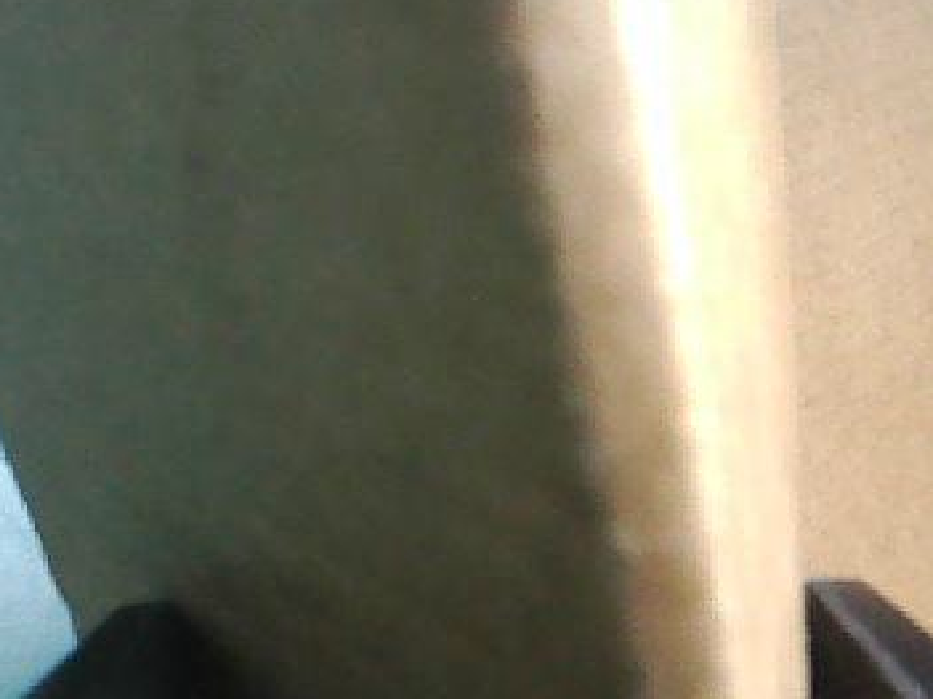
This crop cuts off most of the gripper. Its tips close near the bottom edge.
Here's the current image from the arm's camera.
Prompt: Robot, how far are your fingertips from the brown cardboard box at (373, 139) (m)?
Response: The brown cardboard box at (373, 139) sits 0.063 meters from the gripper's fingertips.

